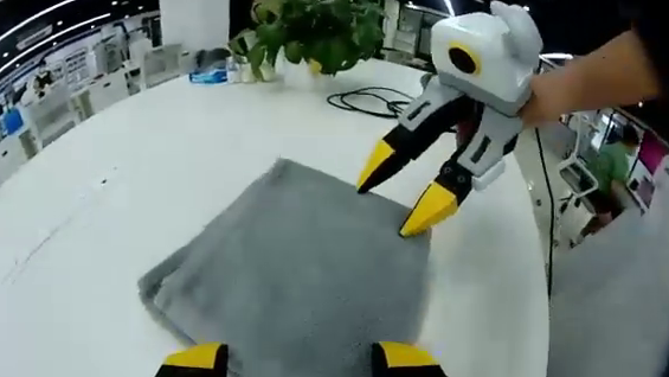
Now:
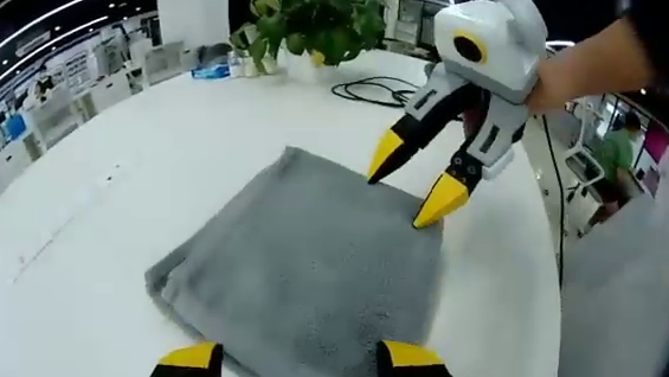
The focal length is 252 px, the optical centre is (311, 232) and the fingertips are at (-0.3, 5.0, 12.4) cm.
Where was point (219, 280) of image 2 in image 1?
[215, 285]
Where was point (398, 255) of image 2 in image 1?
[387, 263]
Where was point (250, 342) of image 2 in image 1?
[245, 347]
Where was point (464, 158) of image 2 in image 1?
[454, 167]
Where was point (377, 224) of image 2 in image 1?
[366, 233]
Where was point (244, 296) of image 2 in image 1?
[239, 301]
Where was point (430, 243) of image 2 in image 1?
[417, 252]
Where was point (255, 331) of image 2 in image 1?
[250, 336]
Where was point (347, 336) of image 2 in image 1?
[340, 340]
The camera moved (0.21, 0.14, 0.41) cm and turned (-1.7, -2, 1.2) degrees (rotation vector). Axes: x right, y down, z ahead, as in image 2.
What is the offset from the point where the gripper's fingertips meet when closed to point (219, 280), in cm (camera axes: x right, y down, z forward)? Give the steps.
Match in image 1: (215, 285)
Lens distortion: small
With the camera's turn undone = (215, 285) rotated by (1.7, 2, -1.2) degrees = (226, 278)
Parallax in x = 226 - 219 = 7 px, too small to triangulate
Depth by eye ≈ 15.3 cm
Right of the camera ≈ -5.9 cm
Down from the camera ≈ 3.1 cm
From the fingertips = (right, down, depth) - fingertips = (-5.9, 3.1, 15.3) - (-0.3, 5.0, 12.4) = (-5.6, -1.9, 2.9) cm
Between the fingers? no
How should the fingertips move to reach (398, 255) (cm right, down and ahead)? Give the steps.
Match in image 1: (387, 263)
Lens distortion: small
With the camera's turn undone = (387, 263) rotated by (1.7, 2, -1.2) degrees = (397, 254)
Parallax in x = 397 - 398 = -1 px, too small to triangulate
Depth by eye ≈ 16.7 cm
Right of the camera ≈ 6.0 cm
Down from the camera ≈ 1.6 cm
From the fingertips = (right, down, depth) - fingertips = (6.0, 1.6, 16.7) - (-0.3, 5.0, 12.4) = (6.3, -3.4, 4.3) cm
Between the fingers? no
